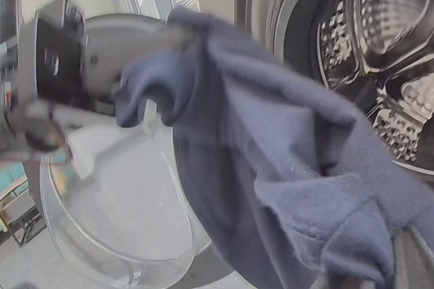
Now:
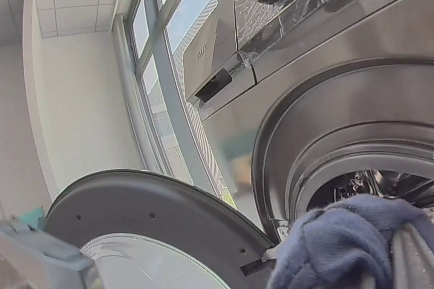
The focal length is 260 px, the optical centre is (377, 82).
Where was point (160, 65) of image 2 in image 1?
out of view
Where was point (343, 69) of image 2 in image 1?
out of view
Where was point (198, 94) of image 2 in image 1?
out of view
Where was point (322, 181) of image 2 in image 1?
out of view
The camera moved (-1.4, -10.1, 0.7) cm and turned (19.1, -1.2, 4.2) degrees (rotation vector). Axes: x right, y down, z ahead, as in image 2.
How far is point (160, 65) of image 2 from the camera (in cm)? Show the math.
In image 1: out of view, so can't triangulate
Estimated depth ≈ 206.4 cm
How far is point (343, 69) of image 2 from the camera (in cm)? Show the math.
In image 1: out of view, so can't triangulate
Estimated depth ≈ 19.8 cm
